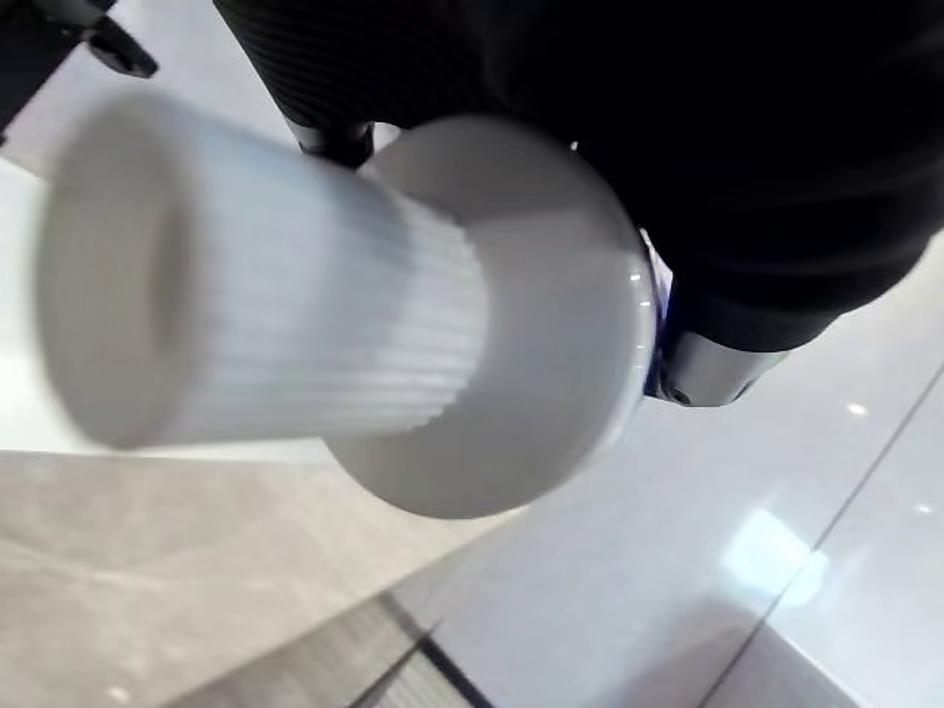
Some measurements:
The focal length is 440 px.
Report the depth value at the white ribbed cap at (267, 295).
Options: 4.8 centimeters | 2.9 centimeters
4.8 centimeters
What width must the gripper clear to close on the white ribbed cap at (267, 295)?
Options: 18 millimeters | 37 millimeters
37 millimeters
